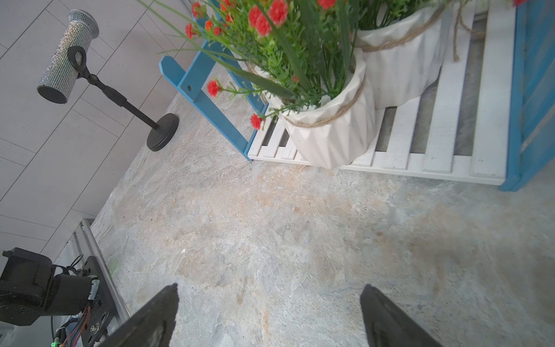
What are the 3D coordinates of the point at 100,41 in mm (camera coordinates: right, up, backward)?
(-479, 365, -546)

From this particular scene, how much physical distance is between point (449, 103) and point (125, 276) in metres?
0.549

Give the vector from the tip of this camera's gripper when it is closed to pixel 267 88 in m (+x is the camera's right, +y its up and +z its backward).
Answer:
(-0.003, 0.110, -0.041)

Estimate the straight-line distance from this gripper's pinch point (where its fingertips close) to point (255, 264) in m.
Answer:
0.162

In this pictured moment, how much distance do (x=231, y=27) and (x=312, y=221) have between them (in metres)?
0.193

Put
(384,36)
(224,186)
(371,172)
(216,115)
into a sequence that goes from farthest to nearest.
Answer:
(224,186) > (216,115) > (371,172) > (384,36)

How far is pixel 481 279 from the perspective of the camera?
146mm

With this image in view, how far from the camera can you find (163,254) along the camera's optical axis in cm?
34.8

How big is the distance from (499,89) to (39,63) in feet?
2.794

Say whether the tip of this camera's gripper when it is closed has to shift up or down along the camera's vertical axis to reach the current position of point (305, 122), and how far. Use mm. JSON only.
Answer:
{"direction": "up", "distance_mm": 99}

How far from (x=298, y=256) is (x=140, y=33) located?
2.531 ft

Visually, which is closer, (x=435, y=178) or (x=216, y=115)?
(x=435, y=178)

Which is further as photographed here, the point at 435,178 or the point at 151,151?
the point at 151,151

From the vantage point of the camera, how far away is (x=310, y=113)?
16.5 centimetres

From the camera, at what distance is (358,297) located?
179 mm

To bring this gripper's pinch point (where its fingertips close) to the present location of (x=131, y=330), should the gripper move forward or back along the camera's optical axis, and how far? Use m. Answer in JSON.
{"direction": "back", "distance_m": 0.030}

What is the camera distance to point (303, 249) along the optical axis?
22.4 centimetres

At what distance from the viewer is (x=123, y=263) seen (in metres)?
0.400

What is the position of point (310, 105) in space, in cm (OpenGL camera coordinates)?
(3.4, 6.0, -16.6)

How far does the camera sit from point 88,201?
24.15 inches

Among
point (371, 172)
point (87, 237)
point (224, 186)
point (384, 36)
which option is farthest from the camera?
point (87, 237)

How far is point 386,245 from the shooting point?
0.185 m

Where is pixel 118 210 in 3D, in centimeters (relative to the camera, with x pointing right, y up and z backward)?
(-40.7, -7.5, -51.9)

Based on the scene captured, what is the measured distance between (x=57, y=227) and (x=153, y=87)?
19.61 inches

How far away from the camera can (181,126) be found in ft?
1.759

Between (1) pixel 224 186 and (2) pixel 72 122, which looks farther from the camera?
(2) pixel 72 122

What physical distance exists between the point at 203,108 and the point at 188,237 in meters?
0.203
